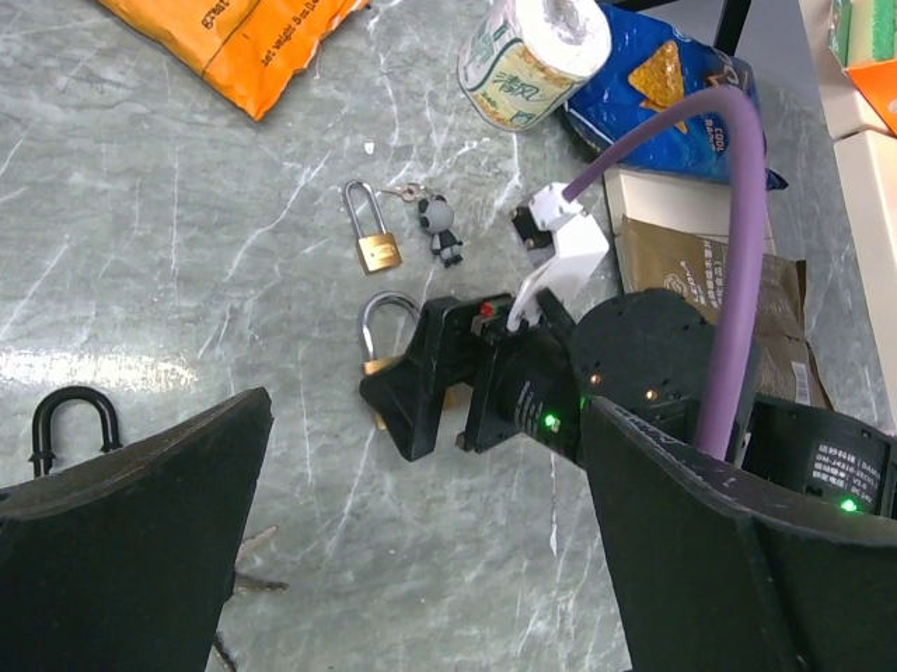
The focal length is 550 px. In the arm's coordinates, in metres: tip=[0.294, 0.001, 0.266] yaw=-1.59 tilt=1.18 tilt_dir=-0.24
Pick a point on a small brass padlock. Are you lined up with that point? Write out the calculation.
Small brass padlock: at (400, 300)
Going straight down, the gripper lands at: (262, 444)
Gap right in the image ≈ 0.095 m
Gap up in the image ≈ 0.115 m
Image right, in the arm's axes = (cos(yaw), sin(yaw)) = (cos(-1.59), sin(-1.59)) = (-0.019, -1.000)
Image up, in the arm's axes = (-sin(yaw), cos(yaw)) = (1.000, -0.019)
Move = gap right · image right + gap up · image up = 0.095 · (-0.019, -1.000) + 0.115 · (1.000, -0.019) = (0.113, -0.097) m
Goal = tip + move = (0.294, 0.001) + (0.113, -0.097) = (0.407, -0.096) m
Distance to move = √(0.113² + (-0.097)²) = 0.149 m
Lined up (within 0.02 m)? 0.149 ≥ 0.02, so no
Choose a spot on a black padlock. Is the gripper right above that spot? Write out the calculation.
Black padlock: at (42, 426)
Going straight down, the gripper lands at: (262, 444)
Gap right in the image ≈ -0.120 m
Gap up in the image ≈ 0.004 m
Image right, in the arm's axes = (cos(yaw), sin(yaw)) = (cos(-1.59), sin(-1.59)) = (-0.019, -1.000)
Image up, in the arm's axes = (-sin(yaw), cos(yaw)) = (1.000, -0.019)
Move = gap right · image right + gap up · image up = -0.120 · (-0.019, -1.000) + 0.004 · (1.000, -0.019) = (0.006, 0.120) m
Goal = tip + move = (0.294, 0.001) + (0.006, 0.120) = (0.300, 0.121) m
Distance to move = √(0.006² + 0.120²) = 0.120 m
Lined up (within 0.02 m)? 0.120 ≥ 0.02, so no
